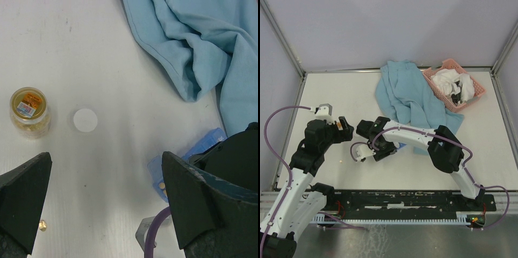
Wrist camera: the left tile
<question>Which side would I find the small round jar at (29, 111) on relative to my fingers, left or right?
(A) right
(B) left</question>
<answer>(B)</answer>
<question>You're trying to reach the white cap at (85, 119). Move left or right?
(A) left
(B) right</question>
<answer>(A)</answer>
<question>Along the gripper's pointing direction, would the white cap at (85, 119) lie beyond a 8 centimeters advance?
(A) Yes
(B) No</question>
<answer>(A)</answer>
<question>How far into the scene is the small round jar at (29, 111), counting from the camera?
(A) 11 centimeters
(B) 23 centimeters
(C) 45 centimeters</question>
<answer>(B)</answer>
